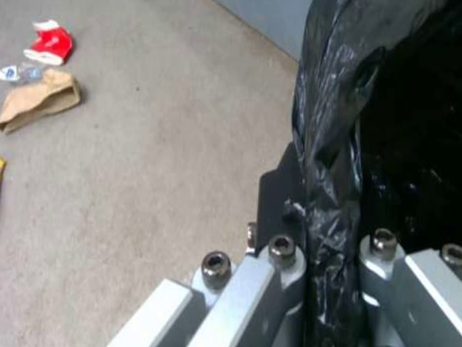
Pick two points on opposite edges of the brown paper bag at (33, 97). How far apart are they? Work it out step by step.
Physical size ≈ 18.8 cm
Edges: (0, 111), (77, 81)
Apparent size = √((77 − 0)² + (111 − 81)²) = 83 px
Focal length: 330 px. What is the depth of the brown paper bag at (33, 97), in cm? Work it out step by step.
Depth = focal length × physical size / apparent size = 330 × 18.8 / 83 = 74.7 cm
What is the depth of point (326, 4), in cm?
12.6
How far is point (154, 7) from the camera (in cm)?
90.3
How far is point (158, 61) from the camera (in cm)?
77.7
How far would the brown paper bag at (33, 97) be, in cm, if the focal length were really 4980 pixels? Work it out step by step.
Depth = focal length × physical size / apparent size = 4980 × 18.8 / 83 = 1128.0 cm
